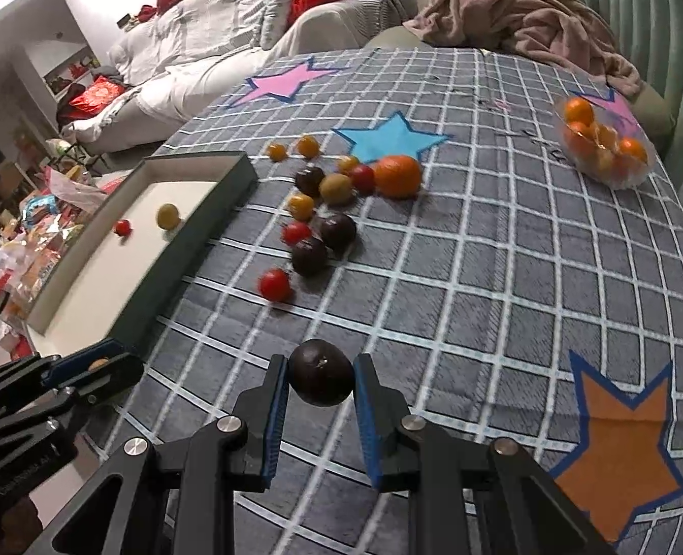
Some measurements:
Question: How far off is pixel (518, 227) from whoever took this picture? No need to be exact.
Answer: It's 0.21 m away.

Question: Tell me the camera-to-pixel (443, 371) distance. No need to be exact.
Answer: Estimated at 0.17 m.

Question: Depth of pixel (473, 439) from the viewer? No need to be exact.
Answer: It's 0.14 m away.

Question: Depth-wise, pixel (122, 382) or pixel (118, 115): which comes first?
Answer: Pixel (122, 382) is nearer.

